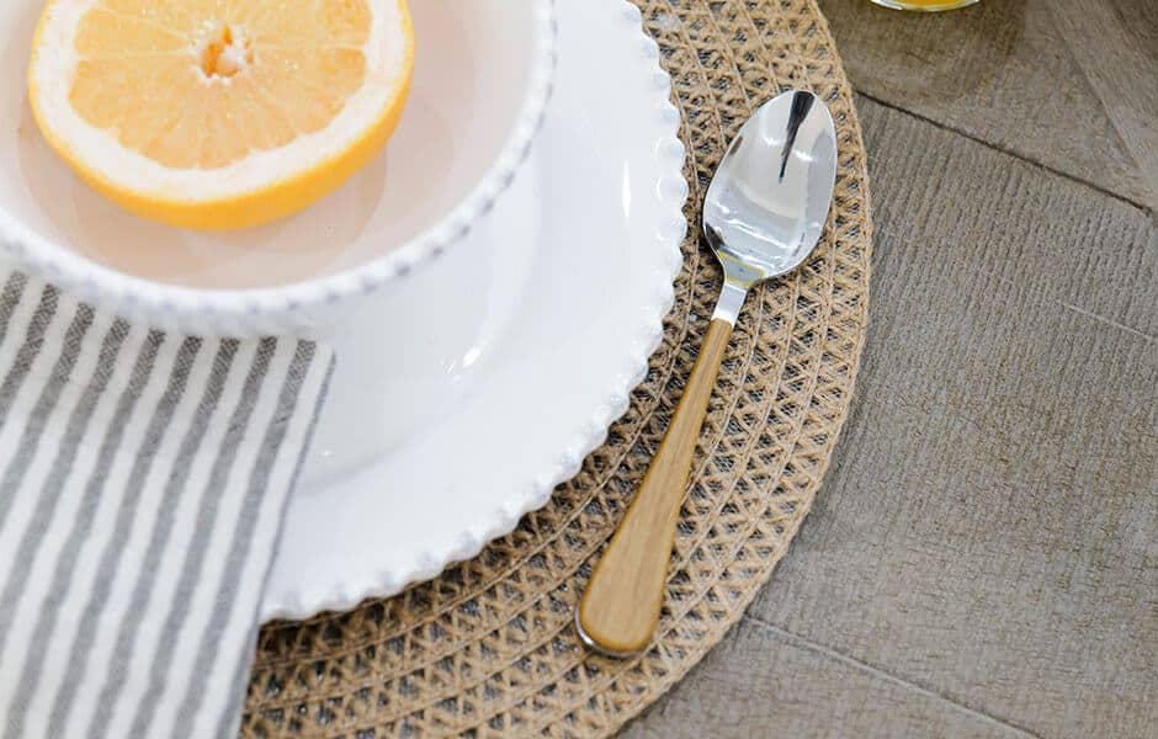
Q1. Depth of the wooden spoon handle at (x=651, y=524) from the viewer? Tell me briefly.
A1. 530 millimetres or so.

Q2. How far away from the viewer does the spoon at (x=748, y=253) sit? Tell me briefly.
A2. I'd say 571 millimetres.

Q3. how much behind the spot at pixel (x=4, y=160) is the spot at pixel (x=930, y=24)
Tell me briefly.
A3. The spot at pixel (x=930, y=24) is 115 millimetres farther back.

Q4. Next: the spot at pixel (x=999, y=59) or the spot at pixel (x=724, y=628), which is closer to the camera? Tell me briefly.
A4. It looks like the spot at pixel (x=724, y=628) is nearer.

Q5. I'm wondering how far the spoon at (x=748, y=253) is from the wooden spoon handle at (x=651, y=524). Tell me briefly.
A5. It's about 105 millimetres.

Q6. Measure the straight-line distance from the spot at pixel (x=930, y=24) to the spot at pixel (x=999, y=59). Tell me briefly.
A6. Approximately 30 millimetres.

